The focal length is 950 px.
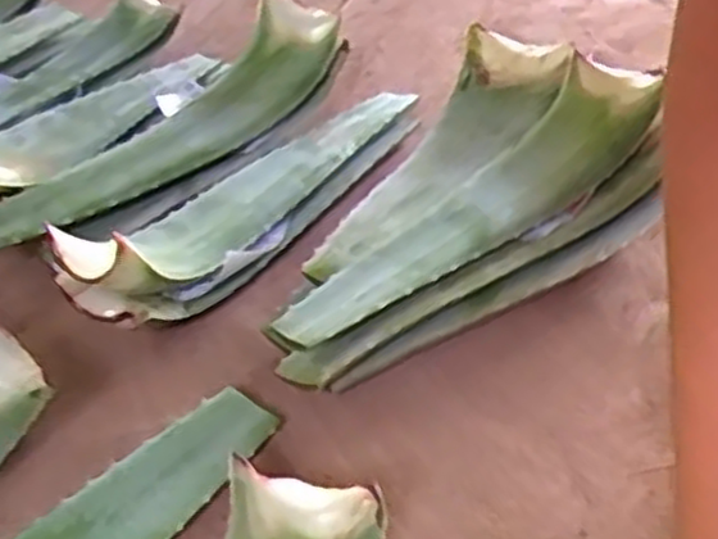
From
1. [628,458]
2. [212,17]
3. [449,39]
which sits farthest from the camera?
[212,17]

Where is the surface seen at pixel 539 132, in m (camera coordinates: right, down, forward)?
(0.154, -0.116, 0.810)

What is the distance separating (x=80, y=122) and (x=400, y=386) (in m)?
0.449

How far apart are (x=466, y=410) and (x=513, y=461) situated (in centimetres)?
5.9

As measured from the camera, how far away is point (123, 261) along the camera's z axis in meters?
0.657

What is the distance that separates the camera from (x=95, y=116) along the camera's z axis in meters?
0.946

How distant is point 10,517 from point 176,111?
47.8 cm

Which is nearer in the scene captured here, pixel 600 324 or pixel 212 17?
pixel 600 324

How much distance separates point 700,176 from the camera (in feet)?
0.973

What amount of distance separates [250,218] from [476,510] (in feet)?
1.053

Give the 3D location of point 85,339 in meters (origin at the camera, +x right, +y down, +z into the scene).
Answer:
(-0.212, 0.054, 0.732)

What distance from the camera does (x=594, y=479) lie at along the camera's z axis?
1.981 ft

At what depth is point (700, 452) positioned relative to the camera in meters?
0.319

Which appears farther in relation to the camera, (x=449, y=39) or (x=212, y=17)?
(x=212, y=17)

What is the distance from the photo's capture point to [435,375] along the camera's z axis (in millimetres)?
697

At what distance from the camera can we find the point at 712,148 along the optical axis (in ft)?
0.954

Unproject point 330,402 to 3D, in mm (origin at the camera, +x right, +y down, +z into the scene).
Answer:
(-21, 96, 683)

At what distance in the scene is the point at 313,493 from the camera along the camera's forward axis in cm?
54.0

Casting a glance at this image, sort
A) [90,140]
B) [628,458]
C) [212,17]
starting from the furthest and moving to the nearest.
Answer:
[212,17] → [90,140] → [628,458]

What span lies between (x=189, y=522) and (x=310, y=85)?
1.662ft

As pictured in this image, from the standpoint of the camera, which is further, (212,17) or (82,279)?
(212,17)

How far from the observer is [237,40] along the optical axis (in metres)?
1.238

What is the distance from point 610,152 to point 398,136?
0.222 m
